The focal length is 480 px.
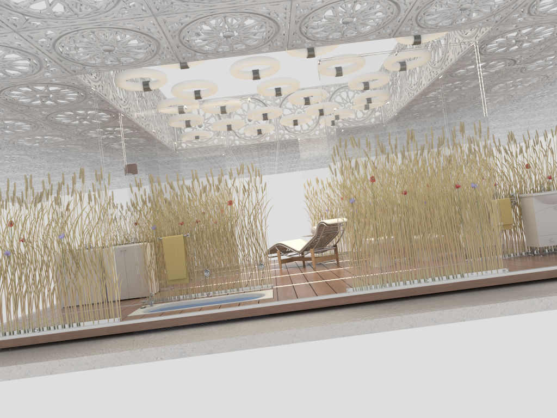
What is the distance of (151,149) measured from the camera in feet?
21.5

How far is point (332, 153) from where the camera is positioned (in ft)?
17.5

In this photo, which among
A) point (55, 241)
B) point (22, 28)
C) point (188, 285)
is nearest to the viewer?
point (22, 28)

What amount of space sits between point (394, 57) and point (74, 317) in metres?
4.52

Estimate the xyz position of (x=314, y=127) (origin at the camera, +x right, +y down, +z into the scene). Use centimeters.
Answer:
(86, -197, 1169)

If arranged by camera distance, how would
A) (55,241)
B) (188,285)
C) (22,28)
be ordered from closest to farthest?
(22,28) → (55,241) → (188,285)

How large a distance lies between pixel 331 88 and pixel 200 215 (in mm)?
2467

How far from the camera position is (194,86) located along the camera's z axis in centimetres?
711

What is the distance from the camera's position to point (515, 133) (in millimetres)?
6636

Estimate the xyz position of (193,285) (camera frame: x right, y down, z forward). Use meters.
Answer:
(-1.15, 1.03, 6.50)

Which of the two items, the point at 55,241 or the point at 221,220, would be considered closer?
the point at 55,241

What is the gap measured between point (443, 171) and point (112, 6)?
3.69 m

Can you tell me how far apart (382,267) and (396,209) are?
65 cm

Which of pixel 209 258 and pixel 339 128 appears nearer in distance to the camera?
pixel 339 128

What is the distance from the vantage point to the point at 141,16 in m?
4.20

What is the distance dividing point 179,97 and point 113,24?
10.7 ft

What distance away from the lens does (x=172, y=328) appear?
5.40 m

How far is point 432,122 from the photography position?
5357 millimetres

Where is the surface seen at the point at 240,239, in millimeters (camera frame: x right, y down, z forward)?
(-519, 416, 6528)

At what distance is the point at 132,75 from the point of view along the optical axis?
250 inches

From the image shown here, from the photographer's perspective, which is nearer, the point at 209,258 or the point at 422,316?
the point at 422,316

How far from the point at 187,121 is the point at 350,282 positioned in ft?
10.2

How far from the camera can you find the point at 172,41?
4.84 meters
